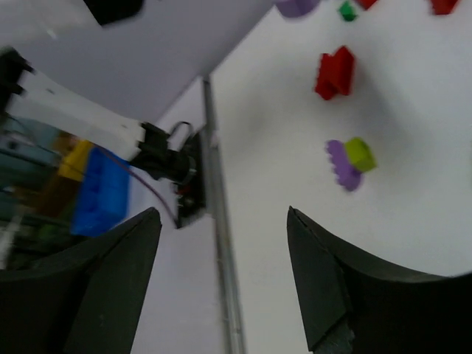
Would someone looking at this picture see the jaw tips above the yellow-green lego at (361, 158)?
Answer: nope
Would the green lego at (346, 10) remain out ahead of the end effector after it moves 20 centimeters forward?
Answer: yep
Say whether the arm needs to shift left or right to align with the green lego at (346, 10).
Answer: right
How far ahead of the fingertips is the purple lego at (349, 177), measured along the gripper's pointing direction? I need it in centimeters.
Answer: 13.3 centimeters
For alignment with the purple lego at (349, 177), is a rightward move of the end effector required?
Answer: yep
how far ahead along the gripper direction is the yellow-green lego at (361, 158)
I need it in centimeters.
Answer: 14.5 centimeters
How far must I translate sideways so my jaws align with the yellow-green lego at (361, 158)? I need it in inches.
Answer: 5.8 inches right
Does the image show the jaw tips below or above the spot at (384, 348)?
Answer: above
